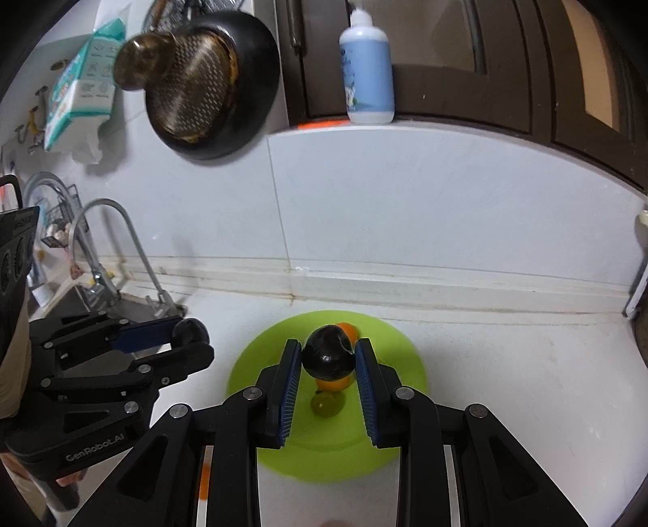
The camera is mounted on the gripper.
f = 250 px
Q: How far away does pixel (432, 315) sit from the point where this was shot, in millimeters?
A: It's 334 mm away.
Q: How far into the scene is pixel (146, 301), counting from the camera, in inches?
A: 17.2 in or so.
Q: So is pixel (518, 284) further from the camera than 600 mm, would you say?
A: No
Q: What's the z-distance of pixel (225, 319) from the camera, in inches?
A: That's 14.5 in.
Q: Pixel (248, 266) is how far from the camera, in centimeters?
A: Roughly 40.2 cm from the viewpoint.
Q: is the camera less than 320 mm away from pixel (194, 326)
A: Yes
